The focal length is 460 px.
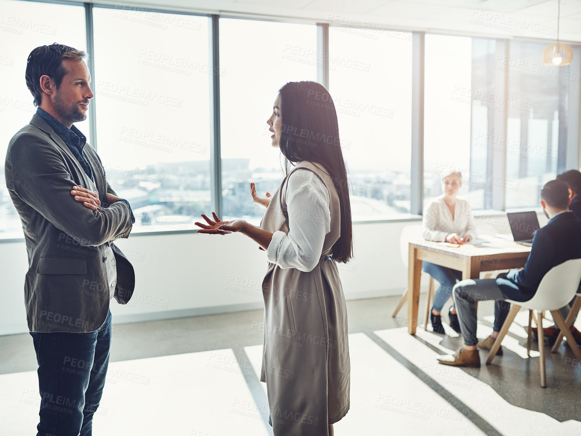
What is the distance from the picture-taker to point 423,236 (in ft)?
11.8

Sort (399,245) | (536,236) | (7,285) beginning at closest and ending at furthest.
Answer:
(536,236) < (7,285) < (399,245)

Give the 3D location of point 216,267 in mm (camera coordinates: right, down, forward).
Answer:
(-668, 449, 4112)

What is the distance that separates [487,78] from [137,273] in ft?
13.9

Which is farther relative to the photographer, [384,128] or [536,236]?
[384,128]

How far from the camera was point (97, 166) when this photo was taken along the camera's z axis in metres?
1.69

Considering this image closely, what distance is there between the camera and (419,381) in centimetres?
277

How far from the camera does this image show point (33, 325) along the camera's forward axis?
135 cm

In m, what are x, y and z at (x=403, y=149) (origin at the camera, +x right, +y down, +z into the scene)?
(1.19, -0.72, 4.83)

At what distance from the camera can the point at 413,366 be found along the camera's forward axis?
9.75 feet

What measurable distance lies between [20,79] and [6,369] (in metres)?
2.21

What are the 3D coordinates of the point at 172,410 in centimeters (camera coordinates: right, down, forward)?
(-63, 103, 245)

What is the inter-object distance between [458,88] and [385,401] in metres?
3.71

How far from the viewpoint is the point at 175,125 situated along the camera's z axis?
13.3ft

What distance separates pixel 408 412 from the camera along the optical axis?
7.94ft

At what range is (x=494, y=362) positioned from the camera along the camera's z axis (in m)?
3.04

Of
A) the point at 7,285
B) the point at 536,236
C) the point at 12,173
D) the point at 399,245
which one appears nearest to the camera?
the point at 12,173

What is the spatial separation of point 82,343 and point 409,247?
271cm

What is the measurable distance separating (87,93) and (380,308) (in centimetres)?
336

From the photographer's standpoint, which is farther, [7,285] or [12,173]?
[7,285]

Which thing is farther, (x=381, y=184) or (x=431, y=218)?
(x=381, y=184)

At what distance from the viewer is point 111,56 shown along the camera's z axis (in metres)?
3.82

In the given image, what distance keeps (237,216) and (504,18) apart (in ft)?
10.7
